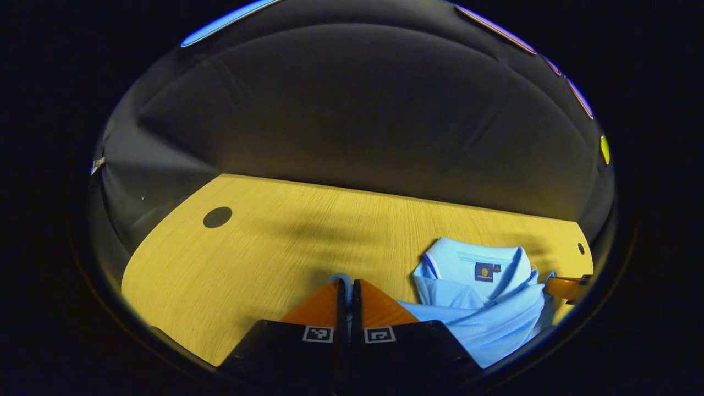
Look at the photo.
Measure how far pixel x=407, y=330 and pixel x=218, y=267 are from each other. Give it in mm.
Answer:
193
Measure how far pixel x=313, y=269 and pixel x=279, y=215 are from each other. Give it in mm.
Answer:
99
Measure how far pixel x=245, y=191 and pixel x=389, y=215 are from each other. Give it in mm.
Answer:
236
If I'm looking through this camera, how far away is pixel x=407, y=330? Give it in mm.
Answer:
58
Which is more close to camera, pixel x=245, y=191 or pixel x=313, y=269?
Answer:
pixel x=313, y=269
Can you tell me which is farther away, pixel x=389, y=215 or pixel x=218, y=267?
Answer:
pixel x=389, y=215
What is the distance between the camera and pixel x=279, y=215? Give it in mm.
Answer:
219
